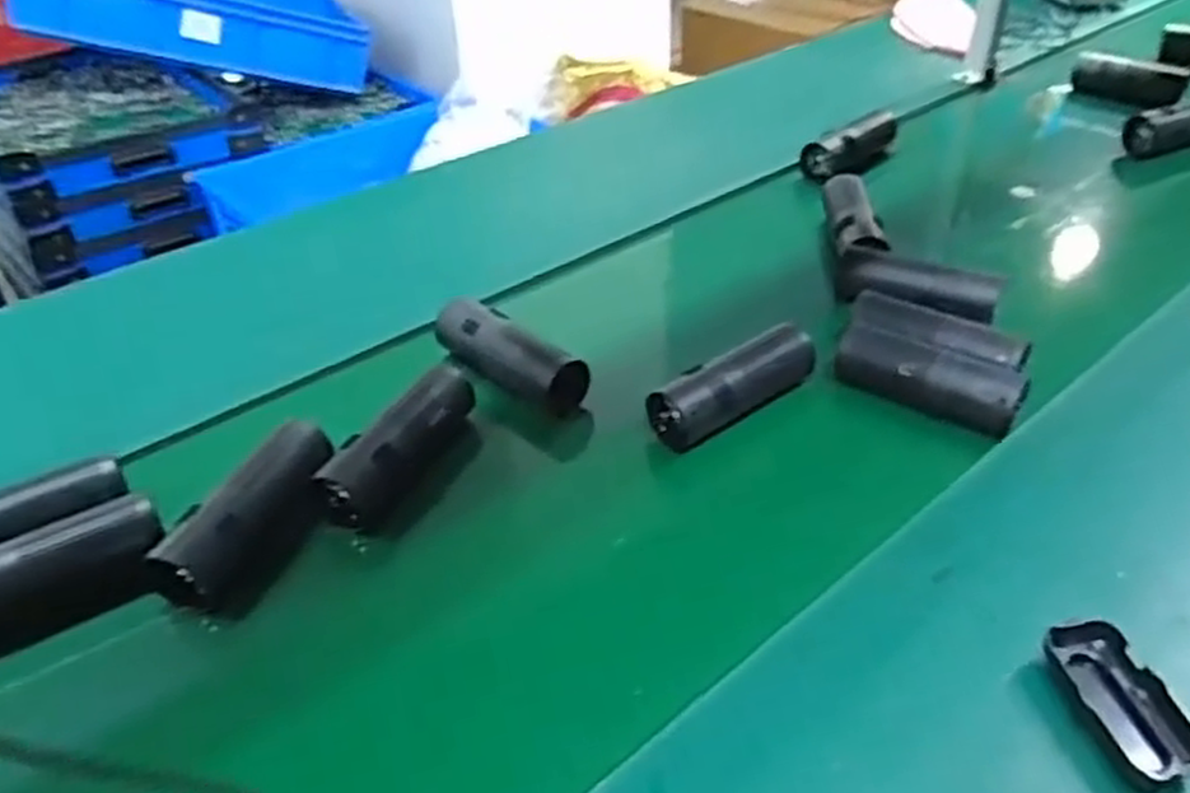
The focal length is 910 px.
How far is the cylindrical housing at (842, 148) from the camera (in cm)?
125.7
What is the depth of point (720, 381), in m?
0.79
